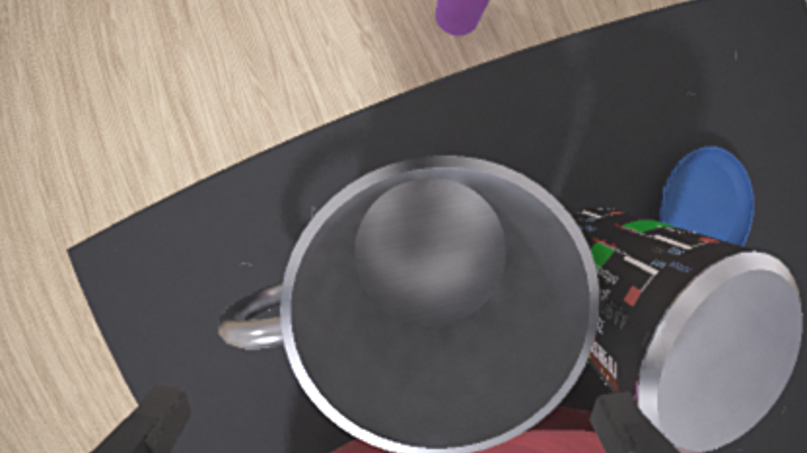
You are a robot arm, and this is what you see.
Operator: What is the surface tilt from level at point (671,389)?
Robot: approx. 0 deg
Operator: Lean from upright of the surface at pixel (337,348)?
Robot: approx. 3 deg
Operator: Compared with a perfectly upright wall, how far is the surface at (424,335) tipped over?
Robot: approx. 10 deg
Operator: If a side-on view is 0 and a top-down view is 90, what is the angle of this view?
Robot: approx. 81 deg
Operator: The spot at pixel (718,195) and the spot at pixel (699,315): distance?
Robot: approx. 157 millimeters
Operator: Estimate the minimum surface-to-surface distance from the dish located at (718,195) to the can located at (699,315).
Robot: approx. 8 millimeters
